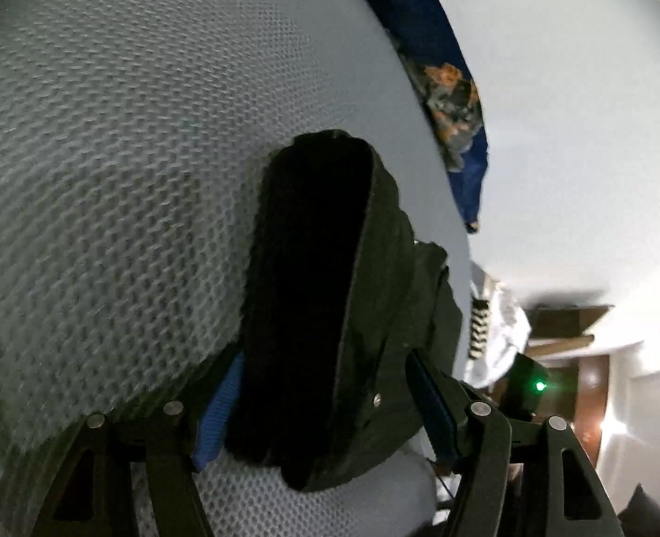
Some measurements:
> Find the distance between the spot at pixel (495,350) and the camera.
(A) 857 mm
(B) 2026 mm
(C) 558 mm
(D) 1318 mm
D
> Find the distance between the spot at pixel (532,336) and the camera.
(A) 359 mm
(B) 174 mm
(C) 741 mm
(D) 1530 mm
D
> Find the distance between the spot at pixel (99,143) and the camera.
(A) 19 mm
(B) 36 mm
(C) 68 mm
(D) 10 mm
C
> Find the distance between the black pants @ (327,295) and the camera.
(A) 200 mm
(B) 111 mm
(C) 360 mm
B
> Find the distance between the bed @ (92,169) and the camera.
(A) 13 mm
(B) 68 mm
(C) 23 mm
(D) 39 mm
B
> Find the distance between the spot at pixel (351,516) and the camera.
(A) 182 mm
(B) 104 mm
A
